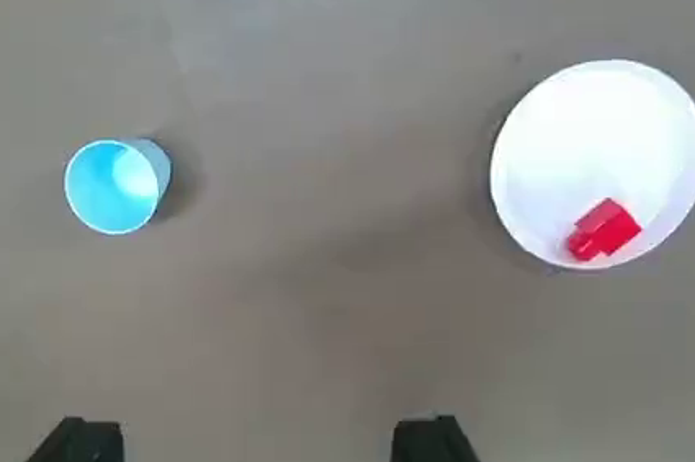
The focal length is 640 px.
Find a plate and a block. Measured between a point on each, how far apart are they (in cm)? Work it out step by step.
Plate: pixel (623, 110), depth ≈ 54.2 cm
Block: pixel (604, 232), depth ≈ 55.0 cm
Offset across the image ≈ 10.7 cm
Depth offset = 55.0 − 54.2 = 0.8 cm
Straight-line distance = √(offset across the image² + depth offset²) = √(10.7² + 0.8²) = 10.7 cm
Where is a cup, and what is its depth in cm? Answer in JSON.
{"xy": [115, 188], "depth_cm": 56.0}
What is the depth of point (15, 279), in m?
0.623
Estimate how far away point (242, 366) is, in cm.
63.7
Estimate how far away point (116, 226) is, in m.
0.526
